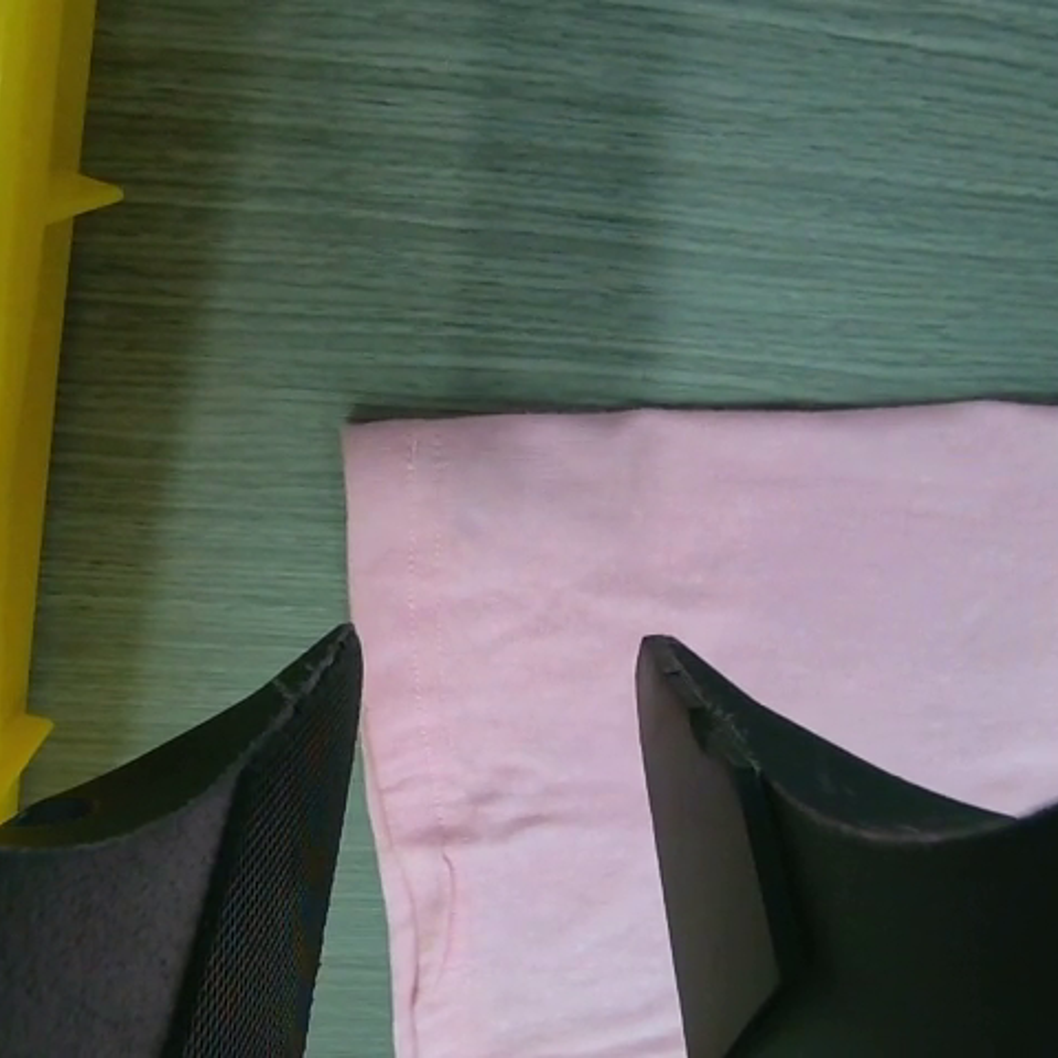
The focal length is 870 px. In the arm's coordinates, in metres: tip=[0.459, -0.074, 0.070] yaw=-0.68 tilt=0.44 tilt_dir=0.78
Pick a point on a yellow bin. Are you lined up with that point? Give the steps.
Yellow bin: at (1, 67)
Going straight down, the gripper lands at: (494, 520)
Gap right in the image ≈ -0.059 m
Gap up in the image ≈ 0.086 m
Image right, in the arm's axes = (cos(yaw), sin(yaw)) = (cos(-0.68), sin(-0.68)) = (0.778, -0.629)
Image up, in the arm's axes = (-sin(yaw), cos(yaw)) = (0.629, 0.778)
Move = gap right × image right + gap up × image up = -0.059 × (0.778, -0.629) + 0.086 × (0.629, 0.778) = (0.008, 0.104) m
Goal = tip + move = (0.459, -0.074) + (0.008, 0.104) = (0.467, 0.030) m
Distance to move = √(0.008² + 0.104²) = 0.104 m
Lined up (within 0.02 m)? 0.104 ≥ 0.02, so no
